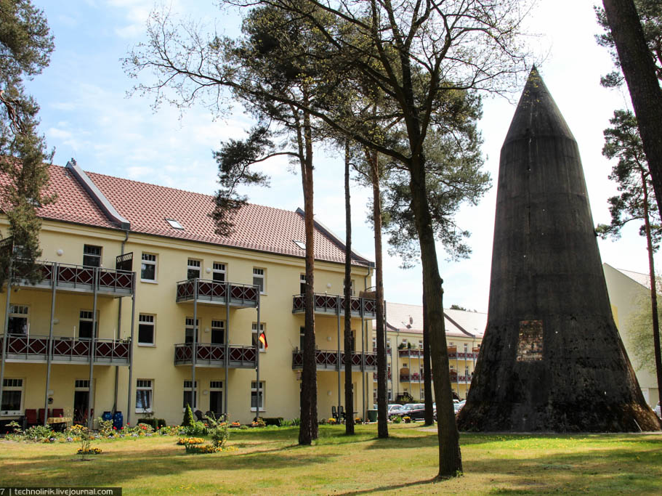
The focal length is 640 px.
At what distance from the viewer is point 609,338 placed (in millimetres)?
19263

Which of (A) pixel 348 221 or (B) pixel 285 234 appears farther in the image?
(B) pixel 285 234

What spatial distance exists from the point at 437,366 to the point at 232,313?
2093 centimetres

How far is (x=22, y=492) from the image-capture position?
825cm

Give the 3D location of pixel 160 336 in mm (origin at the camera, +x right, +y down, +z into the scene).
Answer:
(-7284, 3798, 27551)

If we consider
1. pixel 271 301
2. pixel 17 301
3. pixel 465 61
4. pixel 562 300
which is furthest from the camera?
pixel 271 301

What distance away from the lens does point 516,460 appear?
12108 mm

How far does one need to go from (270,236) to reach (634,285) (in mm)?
34605

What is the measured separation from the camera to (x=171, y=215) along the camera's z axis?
99.2 feet

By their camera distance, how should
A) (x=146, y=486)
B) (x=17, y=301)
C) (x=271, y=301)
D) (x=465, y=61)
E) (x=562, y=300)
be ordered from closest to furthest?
(x=146, y=486) < (x=465, y=61) < (x=562, y=300) < (x=17, y=301) < (x=271, y=301)

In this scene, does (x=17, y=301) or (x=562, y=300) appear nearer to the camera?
(x=562, y=300)

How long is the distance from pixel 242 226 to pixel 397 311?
27849 millimetres

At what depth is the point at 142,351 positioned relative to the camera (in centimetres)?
2686

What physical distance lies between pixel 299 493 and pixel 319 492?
281 millimetres

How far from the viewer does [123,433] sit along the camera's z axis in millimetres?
21731

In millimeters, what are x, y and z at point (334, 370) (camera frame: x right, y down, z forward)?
(184, 6090, 31894)

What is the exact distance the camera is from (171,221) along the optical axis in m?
29.6

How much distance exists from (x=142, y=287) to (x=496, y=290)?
14.8 meters

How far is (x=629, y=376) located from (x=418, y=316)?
40563 mm

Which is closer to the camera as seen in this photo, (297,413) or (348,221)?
(348,221)

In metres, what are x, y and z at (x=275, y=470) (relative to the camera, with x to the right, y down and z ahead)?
(-0.98, 3.94, 11.35)

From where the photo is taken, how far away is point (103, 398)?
2527 centimetres

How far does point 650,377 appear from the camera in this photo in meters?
50.5
